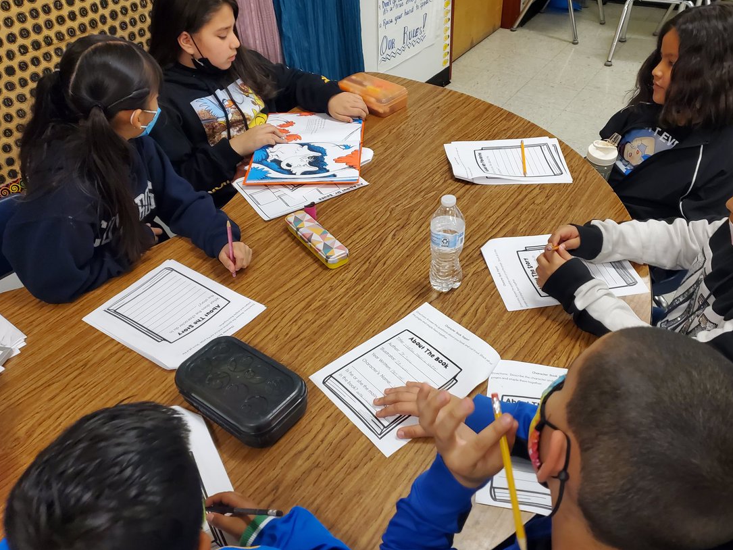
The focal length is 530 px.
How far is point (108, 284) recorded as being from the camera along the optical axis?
3.69 feet

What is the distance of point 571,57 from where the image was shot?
143 inches

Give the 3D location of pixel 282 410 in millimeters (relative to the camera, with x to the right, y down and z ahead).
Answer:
(-127, 205, 808)

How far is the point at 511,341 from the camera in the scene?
0.96m

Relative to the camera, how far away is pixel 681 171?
1.36m

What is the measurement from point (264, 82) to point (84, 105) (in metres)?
0.74

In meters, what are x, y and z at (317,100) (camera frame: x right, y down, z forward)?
(-0.15, -0.54, 1.67)

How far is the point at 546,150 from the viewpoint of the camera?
145 cm

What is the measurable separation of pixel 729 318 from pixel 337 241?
0.76 meters

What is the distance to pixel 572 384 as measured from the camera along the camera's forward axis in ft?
1.92

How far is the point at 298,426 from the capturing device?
845 mm

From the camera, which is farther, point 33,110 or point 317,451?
point 33,110

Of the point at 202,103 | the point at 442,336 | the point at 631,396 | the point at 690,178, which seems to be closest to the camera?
the point at 631,396

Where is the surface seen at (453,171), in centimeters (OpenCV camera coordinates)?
(22, -26, 137)

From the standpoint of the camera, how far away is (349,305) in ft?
3.43

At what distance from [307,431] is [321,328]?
0.22 metres

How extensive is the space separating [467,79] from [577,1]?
160 centimetres

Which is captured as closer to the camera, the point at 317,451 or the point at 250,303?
the point at 317,451

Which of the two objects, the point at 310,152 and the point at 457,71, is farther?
the point at 457,71

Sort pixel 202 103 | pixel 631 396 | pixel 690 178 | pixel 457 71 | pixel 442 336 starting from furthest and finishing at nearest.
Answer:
pixel 457 71
pixel 202 103
pixel 690 178
pixel 442 336
pixel 631 396

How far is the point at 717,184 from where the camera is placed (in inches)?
52.0

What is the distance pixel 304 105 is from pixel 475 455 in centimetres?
136

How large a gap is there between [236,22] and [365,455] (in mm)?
1607
